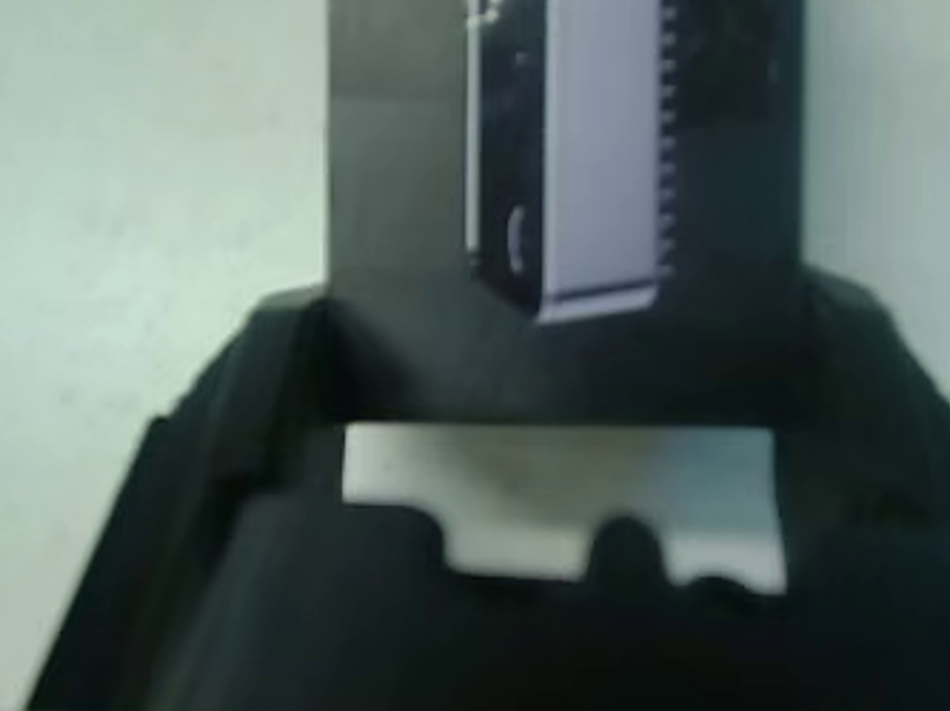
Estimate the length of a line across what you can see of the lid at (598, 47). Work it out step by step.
True size ~ 5.4 cm
Endpoints: (332, 47), (800, 47)
Size in the image = 800 - 332 = 468 px
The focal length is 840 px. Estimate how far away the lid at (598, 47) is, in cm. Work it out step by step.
Depth = focal length * true size / size in the image = 840 * 5.4 / 468 = 9.7 cm
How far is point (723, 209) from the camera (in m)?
0.10
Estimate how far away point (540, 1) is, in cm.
9.6
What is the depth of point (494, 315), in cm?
9.7
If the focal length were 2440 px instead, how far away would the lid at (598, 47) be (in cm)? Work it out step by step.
Depth = focal length * true size / size in the image = 2440 * 5.4 / 468 = 28.2 cm
